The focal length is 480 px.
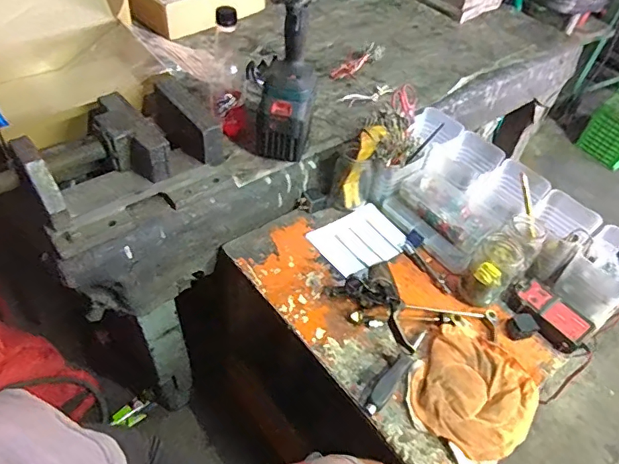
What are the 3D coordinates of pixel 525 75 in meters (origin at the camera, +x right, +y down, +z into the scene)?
(0.494, -0.357, 1.106)

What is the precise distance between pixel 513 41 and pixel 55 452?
126.5 cm

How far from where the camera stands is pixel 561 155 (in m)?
1.986

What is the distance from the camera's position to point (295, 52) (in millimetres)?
709

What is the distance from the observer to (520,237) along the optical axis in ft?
2.271

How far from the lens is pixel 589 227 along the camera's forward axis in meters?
0.740

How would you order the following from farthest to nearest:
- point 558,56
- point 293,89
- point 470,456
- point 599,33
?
point 599,33
point 558,56
point 293,89
point 470,456

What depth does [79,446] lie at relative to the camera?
0.309 metres

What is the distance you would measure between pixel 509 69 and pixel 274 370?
2.719 ft

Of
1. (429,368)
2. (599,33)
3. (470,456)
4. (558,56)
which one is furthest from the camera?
(599,33)

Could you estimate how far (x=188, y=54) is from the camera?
908 millimetres

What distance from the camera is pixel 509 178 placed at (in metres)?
0.835

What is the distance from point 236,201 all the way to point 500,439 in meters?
0.473

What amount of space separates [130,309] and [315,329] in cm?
27.4

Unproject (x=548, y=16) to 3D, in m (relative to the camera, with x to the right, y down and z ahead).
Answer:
(0.794, -0.715, 1.606)

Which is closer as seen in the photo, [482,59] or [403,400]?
[403,400]

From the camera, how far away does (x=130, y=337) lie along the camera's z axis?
1.066 meters

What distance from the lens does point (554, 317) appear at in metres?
0.685

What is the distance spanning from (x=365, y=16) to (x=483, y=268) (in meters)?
0.745

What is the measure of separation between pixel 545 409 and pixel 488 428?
0.617 m

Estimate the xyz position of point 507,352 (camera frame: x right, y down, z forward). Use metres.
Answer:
(0.266, 0.162, 0.649)

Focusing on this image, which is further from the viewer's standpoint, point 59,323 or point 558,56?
point 558,56
